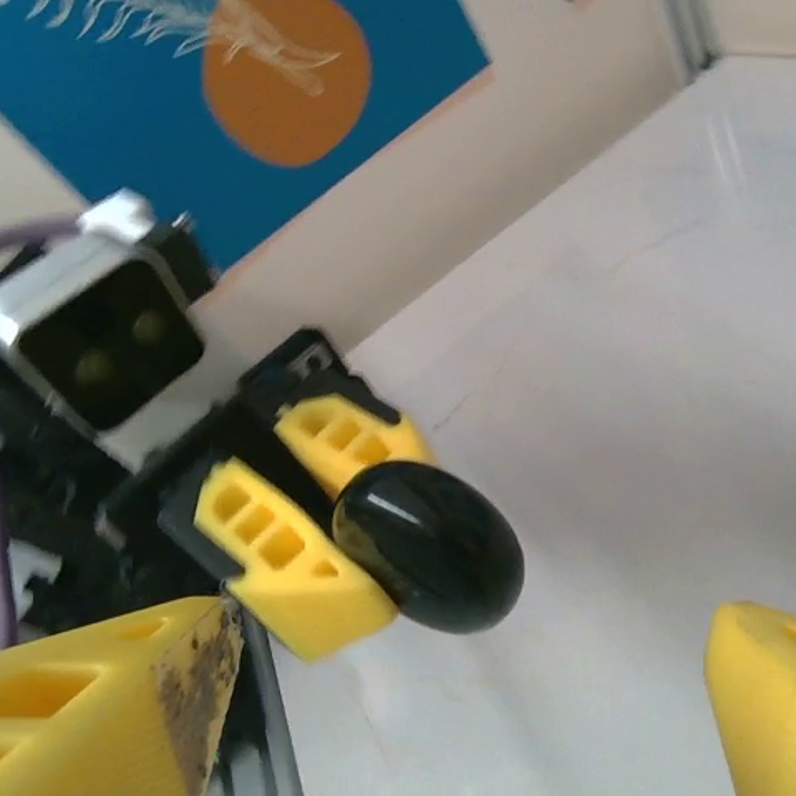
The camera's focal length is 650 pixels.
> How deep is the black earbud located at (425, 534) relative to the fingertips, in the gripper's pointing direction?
4.4 centimetres
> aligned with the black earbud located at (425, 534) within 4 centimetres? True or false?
true
